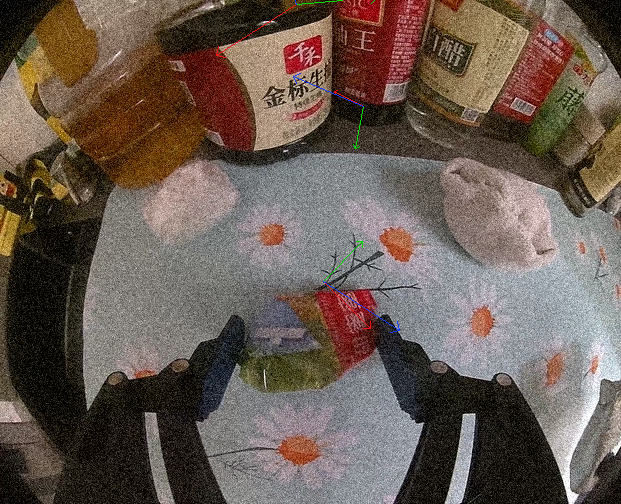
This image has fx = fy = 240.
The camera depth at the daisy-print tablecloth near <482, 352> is 11 cm.
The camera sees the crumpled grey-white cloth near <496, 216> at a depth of 9 cm.
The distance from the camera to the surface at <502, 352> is 11 cm.
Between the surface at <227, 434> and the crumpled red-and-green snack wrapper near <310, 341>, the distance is 8 cm.
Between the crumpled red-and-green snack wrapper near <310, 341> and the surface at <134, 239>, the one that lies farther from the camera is the surface at <134, 239>.
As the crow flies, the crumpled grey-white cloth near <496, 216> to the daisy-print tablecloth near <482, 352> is 8 cm.
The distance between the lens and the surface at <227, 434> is 11 cm.
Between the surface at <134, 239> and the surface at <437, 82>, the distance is 24 cm.
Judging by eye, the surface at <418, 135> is 16 cm from the camera.
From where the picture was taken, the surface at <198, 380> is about 7 cm away.
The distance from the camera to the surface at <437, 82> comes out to 11 cm.
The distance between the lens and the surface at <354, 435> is 11 cm.
